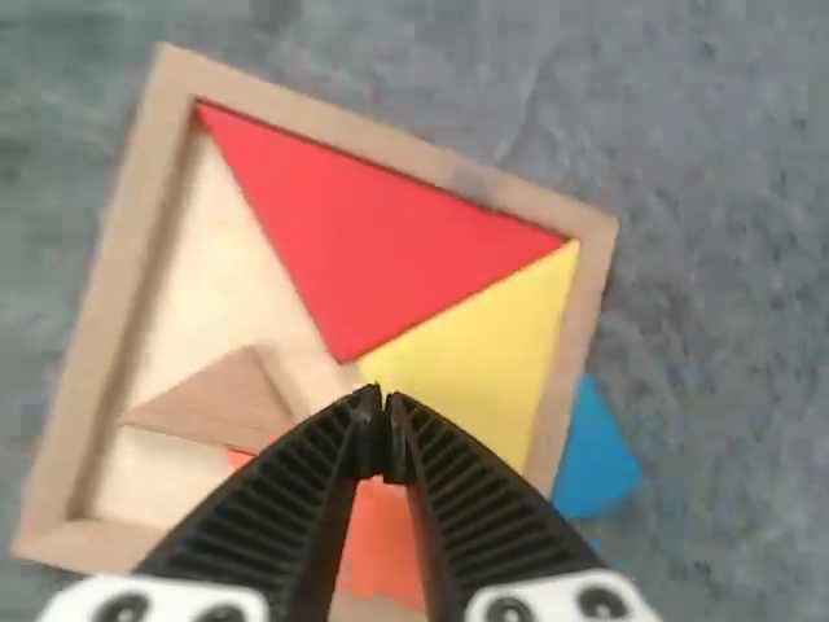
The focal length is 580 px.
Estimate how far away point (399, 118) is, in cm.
15.7
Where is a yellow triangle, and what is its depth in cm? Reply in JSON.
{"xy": [476, 362], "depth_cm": 14.9}
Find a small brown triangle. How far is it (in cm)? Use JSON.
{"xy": [228, 404], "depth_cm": 14.2}
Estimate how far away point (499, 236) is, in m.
0.151
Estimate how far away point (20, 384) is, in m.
0.138
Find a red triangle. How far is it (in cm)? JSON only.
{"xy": [381, 249], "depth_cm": 14.5}
